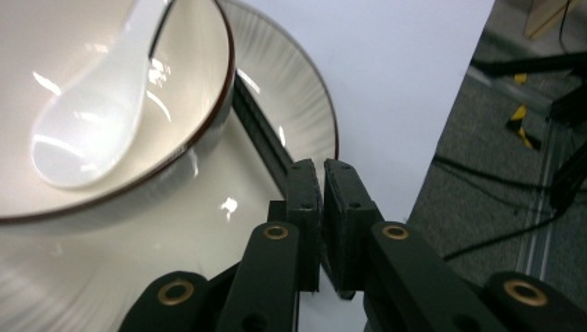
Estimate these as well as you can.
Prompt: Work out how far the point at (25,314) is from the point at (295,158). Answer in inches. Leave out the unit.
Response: 5.1

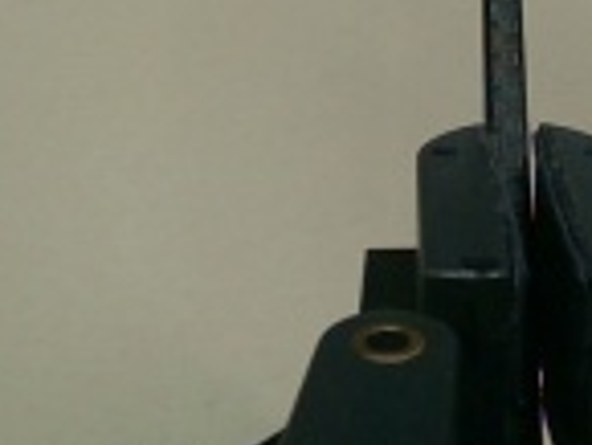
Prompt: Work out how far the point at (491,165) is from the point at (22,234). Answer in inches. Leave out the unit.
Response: 5.6

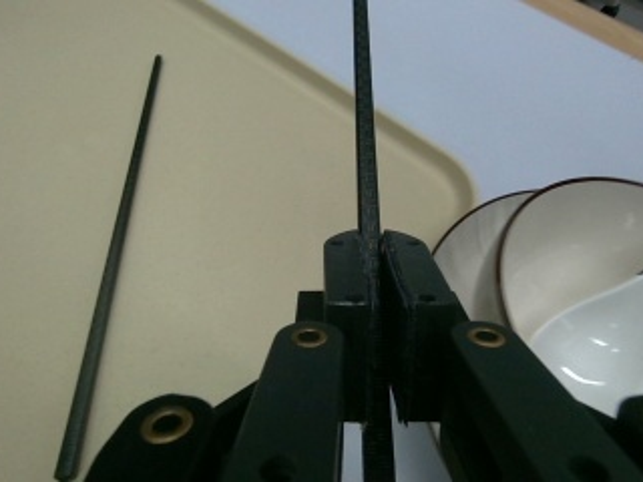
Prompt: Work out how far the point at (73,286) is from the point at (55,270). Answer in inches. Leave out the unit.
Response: 0.5

